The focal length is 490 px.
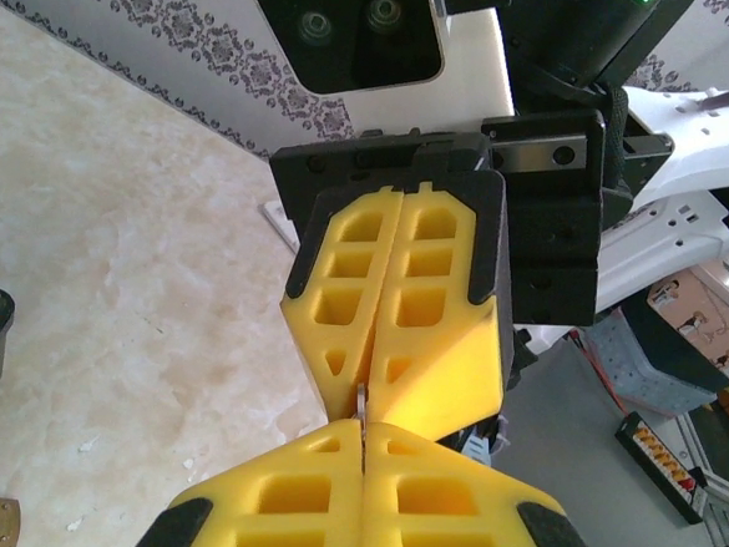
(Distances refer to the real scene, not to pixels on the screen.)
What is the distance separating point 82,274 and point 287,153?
35.4 centimetres

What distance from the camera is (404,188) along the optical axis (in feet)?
0.433

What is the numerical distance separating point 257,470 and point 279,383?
0.406 m

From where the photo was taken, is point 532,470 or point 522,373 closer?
point 532,470

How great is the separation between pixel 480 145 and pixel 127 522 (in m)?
0.343

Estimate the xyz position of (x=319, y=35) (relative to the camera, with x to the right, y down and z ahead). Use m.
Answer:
(-0.012, -0.061, 0.125)

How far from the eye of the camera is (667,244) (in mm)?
398

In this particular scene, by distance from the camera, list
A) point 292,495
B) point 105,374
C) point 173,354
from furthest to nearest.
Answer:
point 173,354, point 105,374, point 292,495

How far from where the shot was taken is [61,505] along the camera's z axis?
0.318 m

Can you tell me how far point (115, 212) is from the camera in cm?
49.0

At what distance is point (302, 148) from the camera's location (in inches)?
6.32

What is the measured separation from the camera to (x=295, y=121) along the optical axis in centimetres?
71.6

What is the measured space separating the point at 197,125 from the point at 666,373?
774mm

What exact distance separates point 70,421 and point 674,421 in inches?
34.87

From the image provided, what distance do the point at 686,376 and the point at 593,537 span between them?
1.095 ft

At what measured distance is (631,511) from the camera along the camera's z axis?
2.027ft

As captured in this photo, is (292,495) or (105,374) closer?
(292,495)

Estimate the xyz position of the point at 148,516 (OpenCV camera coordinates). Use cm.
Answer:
(-15.1, 17.0, 34.0)

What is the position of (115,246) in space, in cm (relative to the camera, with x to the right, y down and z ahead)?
(-23.9, -2.6, 46.5)

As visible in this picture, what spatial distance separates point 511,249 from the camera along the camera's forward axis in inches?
6.21

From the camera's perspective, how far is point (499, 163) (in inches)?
5.88

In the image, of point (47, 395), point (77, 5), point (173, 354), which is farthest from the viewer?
point (77, 5)

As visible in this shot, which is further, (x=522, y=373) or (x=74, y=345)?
(x=522, y=373)
